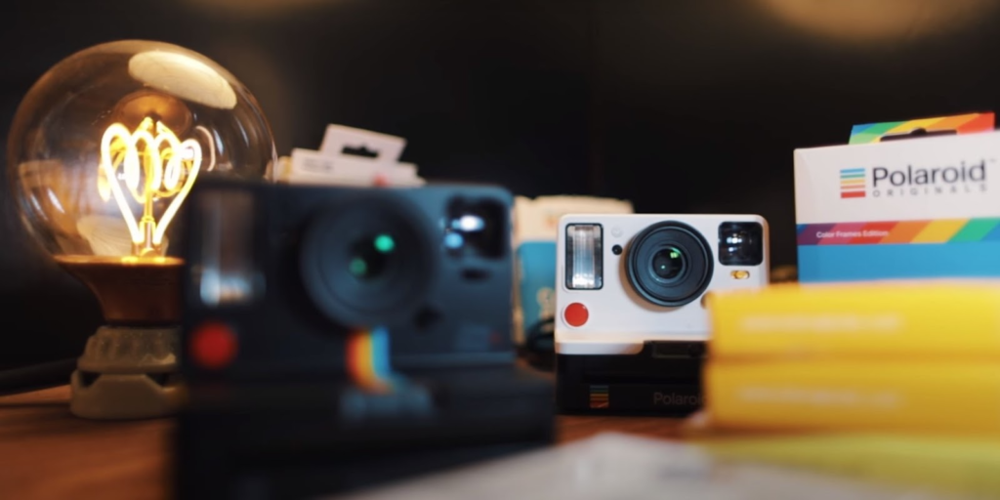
The image puts the black camera lens located at (368, 260) at a depth of 37.7 cm.
The image puts the polaroid originals box located at (544, 252) at a depth of 66.0 cm.
The image puts the white camera located at (645, 304) at a depth of 50.0 cm.
